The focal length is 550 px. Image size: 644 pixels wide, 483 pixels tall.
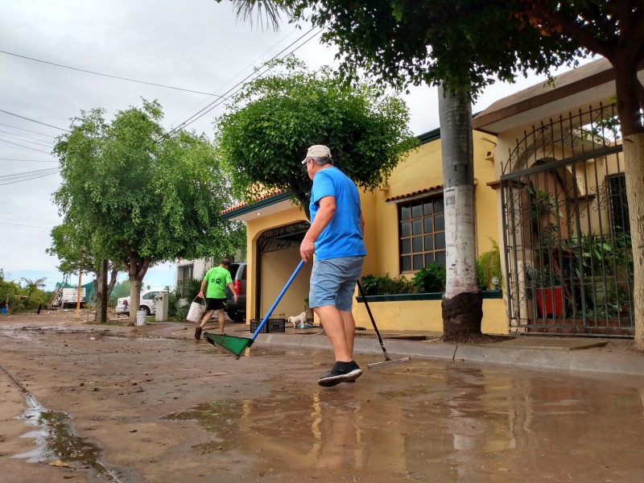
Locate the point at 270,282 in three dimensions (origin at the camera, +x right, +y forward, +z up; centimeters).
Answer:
(-157, 1659, -125)

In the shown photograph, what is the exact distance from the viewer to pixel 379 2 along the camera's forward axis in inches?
217

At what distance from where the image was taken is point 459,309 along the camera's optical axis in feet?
22.8

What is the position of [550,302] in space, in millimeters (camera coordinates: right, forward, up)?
(3394, 8180, -904)

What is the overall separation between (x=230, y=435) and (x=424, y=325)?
782 cm

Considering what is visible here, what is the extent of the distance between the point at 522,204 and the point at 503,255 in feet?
3.05

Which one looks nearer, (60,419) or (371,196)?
(60,419)

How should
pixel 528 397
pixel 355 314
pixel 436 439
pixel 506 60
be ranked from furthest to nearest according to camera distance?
pixel 355 314, pixel 506 60, pixel 528 397, pixel 436 439

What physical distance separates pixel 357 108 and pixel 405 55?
359 cm

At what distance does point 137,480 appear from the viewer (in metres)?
2.13

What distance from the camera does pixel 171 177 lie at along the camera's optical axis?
18.0 meters

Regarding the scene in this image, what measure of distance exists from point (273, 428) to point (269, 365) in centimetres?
309

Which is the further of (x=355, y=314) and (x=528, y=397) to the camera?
(x=355, y=314)

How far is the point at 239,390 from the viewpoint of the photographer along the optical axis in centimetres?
424

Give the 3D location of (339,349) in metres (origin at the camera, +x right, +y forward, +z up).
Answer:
(0.13, 4.29, -0.84)

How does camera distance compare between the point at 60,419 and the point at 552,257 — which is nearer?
the point at 60,419

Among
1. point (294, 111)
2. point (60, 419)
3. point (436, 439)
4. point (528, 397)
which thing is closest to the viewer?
point (436, 439)

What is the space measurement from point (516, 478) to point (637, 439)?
0.94 metres

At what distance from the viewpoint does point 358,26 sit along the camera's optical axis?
567cm

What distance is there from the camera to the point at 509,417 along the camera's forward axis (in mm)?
3162

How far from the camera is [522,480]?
2.09 metres

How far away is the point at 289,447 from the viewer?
2.57m

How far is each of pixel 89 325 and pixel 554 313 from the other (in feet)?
55.9
